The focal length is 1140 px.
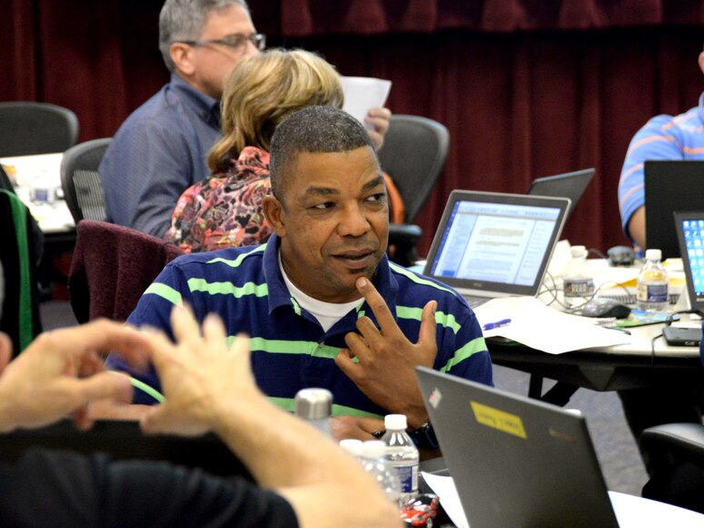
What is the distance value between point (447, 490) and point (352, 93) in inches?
91.1

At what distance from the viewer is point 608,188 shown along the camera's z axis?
6.17m

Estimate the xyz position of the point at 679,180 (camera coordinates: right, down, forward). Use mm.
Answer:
(977, -249, 3363)

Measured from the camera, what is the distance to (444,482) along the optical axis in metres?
1.67

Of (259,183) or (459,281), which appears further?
(459,281)

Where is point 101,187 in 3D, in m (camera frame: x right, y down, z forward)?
(-0.77, -0.24, 3.56)

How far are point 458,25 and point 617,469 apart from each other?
2.87 m

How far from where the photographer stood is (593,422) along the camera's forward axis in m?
4.37

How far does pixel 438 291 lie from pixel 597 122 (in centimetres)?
427

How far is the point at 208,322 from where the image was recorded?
109 centimetres

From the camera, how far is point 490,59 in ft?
20.1

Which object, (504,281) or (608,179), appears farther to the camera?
(608,179)

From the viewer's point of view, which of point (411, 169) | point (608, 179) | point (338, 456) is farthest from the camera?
point (608, 179)

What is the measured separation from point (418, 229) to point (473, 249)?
1.12 meters

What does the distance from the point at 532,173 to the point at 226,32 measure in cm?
290

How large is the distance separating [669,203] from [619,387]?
83 cm

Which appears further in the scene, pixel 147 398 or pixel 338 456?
pixel 147 398

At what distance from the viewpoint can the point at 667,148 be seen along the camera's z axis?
13.3 ft

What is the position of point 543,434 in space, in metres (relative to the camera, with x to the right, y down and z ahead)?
(0.21, 0.19, 1.24)

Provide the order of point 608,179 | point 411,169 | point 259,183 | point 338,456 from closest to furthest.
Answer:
point 338,456, point 259,183, point 411,169, point 608,179

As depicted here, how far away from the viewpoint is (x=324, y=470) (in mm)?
1034

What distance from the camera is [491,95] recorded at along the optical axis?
6187mm

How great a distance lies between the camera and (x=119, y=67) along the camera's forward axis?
20.5 feet
